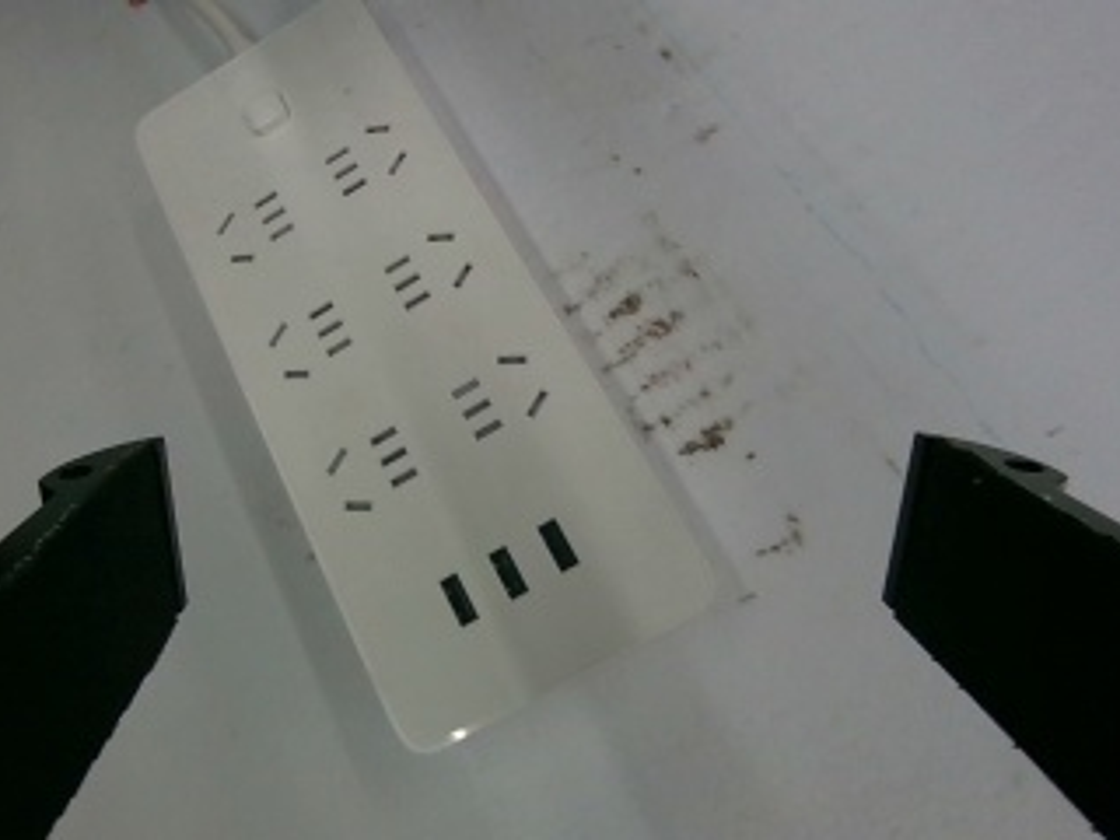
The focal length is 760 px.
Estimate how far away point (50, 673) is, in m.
0.071
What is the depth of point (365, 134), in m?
0.226
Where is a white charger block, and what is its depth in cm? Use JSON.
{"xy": [509, 554], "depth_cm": 18.7}
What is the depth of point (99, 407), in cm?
26.0
